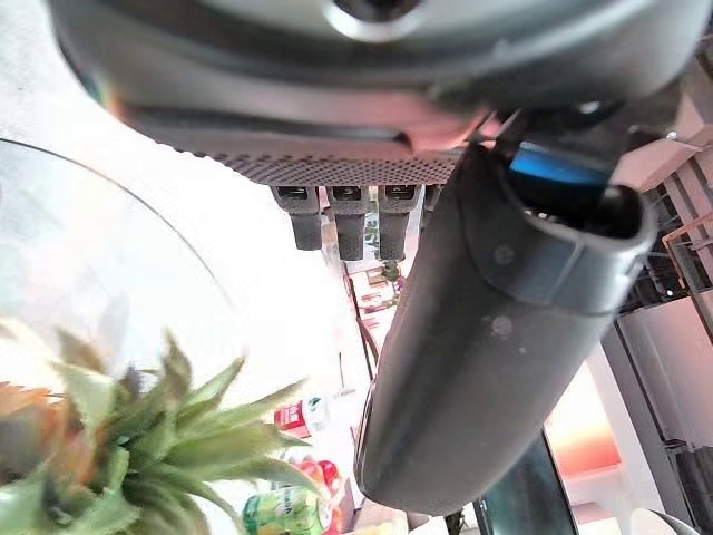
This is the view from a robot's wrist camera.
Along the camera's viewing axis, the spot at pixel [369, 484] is 9.0 centimeters out.
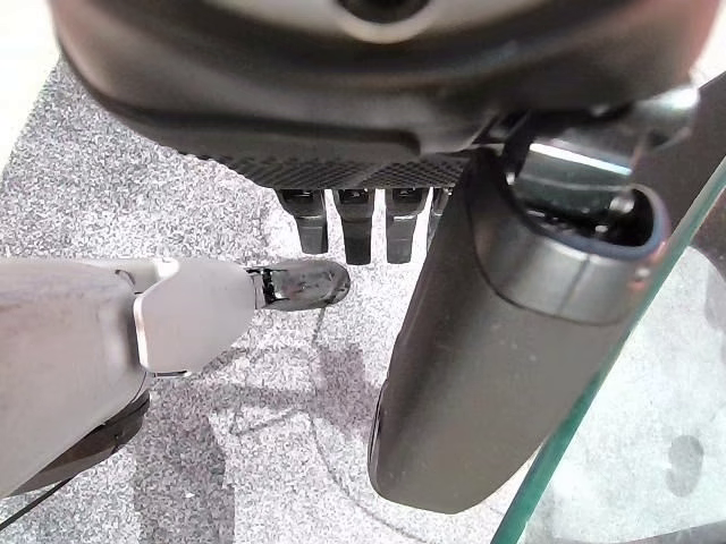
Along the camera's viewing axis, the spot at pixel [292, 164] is 8.8 centimeters out.
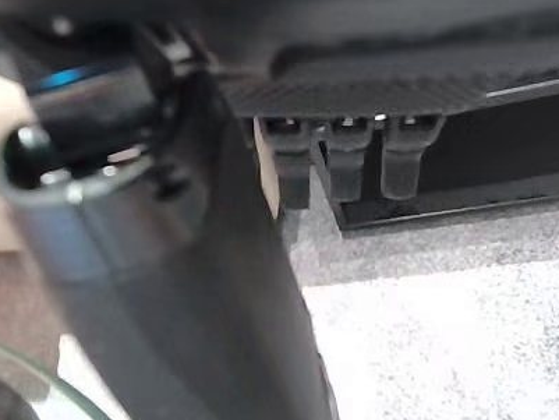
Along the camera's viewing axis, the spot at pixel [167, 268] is 6.4 centimeters out.
